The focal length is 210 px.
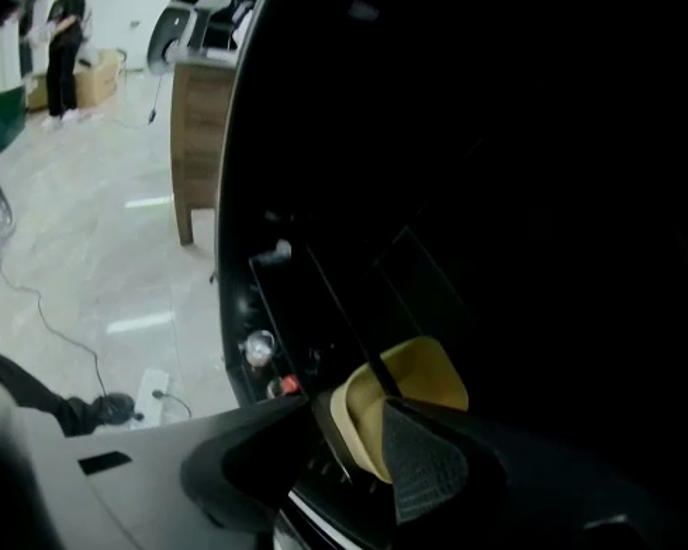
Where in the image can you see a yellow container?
(417,380)

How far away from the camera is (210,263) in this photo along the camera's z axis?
0.894 m

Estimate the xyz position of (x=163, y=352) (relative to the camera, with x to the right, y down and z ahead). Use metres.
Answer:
(-0.660, 0.272, 0.608)

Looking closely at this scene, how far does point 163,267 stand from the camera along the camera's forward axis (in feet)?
2.549

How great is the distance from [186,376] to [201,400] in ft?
0.337

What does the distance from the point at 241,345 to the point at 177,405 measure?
0.396 metres

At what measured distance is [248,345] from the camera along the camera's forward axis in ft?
1.385

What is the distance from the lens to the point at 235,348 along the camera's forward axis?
0.508 metres

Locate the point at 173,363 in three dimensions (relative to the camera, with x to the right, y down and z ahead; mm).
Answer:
(-616, 309, 606)

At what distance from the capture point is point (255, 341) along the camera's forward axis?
426 mm

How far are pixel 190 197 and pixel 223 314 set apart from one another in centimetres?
66.4

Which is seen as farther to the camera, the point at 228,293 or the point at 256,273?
the point at 228,293

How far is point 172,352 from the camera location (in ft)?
2.048

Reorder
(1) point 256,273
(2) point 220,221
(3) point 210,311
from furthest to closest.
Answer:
(3) point 210,311, (1) point 256,273, (2) point 220,221

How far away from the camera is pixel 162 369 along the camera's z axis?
0.575m

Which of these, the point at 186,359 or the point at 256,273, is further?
the point at 186,359

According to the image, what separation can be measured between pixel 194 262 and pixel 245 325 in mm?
668

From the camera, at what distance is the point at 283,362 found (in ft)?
1.392
